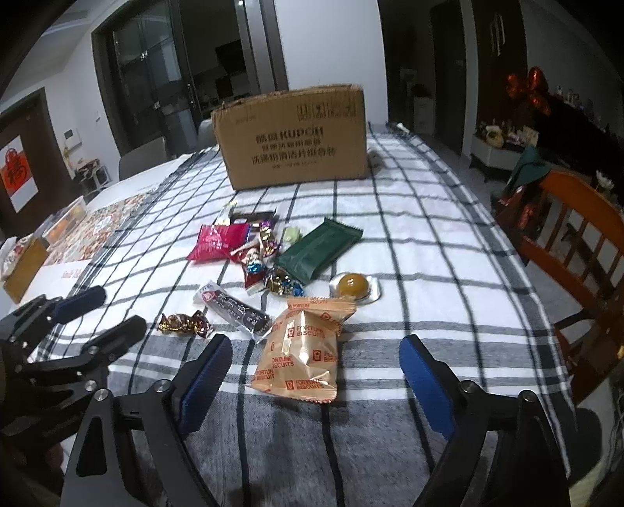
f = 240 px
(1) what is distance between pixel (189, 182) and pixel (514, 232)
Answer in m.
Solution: The estimated distance from pixel (514, 232) to pixel (189, 182) is 0.744 meters.
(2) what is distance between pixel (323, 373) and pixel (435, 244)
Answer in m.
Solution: The estimated distance from pixel (435, 244) to pixel (323, 373) is 0.187 meters.
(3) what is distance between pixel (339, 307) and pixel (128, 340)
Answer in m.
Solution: The estimated distance from pixel (128, 340) to pixel (339, 307) is 0.144 meters.
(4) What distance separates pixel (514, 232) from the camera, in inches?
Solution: In camera coordinates, pixel (514, 232) has a depth of 14.8 inches.
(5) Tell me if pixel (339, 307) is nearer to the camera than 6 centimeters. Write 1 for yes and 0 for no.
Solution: 0
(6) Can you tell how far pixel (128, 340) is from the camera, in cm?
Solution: The range from the camera to pixel (128, 340) is 11.2 centimeters.
